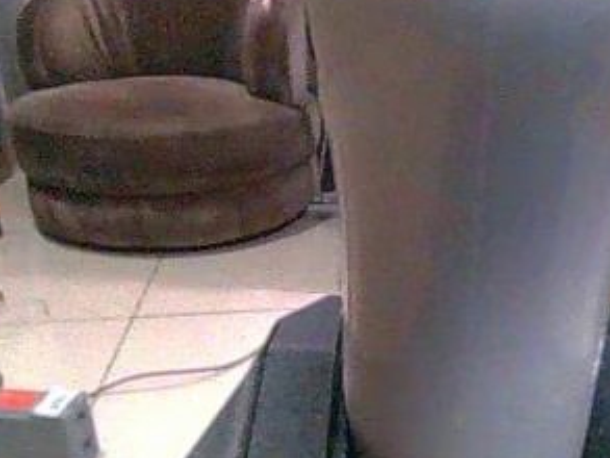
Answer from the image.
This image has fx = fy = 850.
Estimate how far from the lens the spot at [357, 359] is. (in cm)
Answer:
6.7 centimetres or so.
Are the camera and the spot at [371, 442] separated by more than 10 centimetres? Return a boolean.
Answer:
False
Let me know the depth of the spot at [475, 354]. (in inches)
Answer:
The camera is 2.3 inches from the spot at [475, 354].
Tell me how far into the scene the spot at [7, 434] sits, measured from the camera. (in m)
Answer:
Its depth is about 1.197 metres.
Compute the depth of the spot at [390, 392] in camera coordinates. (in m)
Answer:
Looks like 0.065 metres.
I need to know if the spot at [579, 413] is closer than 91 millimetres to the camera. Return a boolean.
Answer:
True
